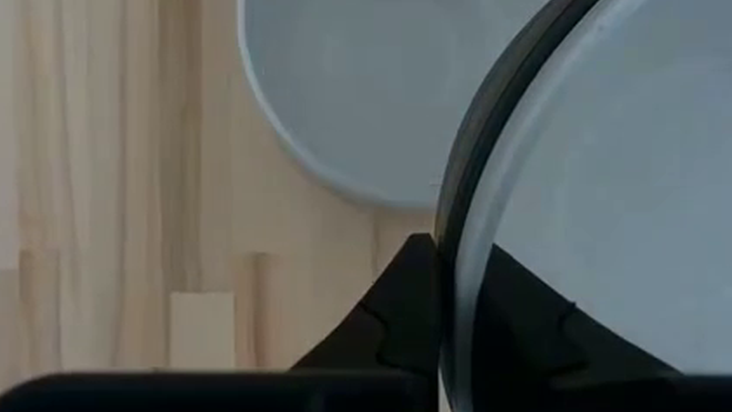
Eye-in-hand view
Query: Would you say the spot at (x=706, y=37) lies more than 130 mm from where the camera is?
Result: No
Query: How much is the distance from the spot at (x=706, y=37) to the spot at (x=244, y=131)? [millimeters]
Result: Roughly 314 mm
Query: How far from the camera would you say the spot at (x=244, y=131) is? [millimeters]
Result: Roughly 381 mm
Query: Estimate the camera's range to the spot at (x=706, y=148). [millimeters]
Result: Roughly 117 mm
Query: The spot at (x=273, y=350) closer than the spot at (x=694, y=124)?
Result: No
